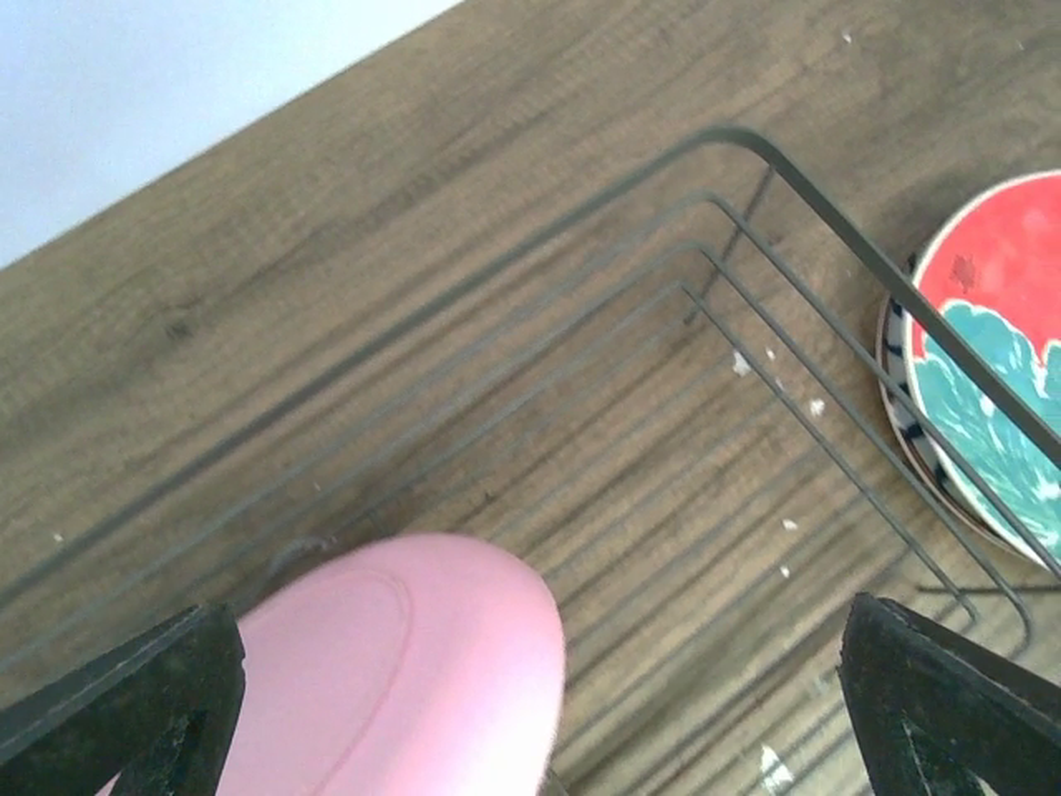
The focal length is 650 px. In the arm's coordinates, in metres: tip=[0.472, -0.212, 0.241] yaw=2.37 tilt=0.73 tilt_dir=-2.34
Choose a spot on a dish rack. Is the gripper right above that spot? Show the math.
Dish rack: at (635, 402)
Spot straight below the gripper: (545, 622)
Gap right in the image ≈ 0.047 m
Gap up in the image ≈ 0.105 m
Image right, in the arm's axes = (cos(yaw), sin(yaw)) = (cos(2.37), sin(2.37)) = (-0.717, 0.697)
Image up, in the arm's axes = (-sin(yaw), cos(yaw)) = (-0.697, -0.717)
Move = gap right · image right + gap up · image up = 0.047 · (-0.717, 0.697) + 0.105 · (-0.697, -0.717) = (-0.107, -0.043) m
New position = tip + move = (0.472, -0.212) + (-0.107, -0.043) = (0.365, -0.255) m
Distance to move = √((-0.107)² + (-0.043)²) = 0.115 m
Lined up (within 0.02 m)? 0.115 ≥ 0.02, so no
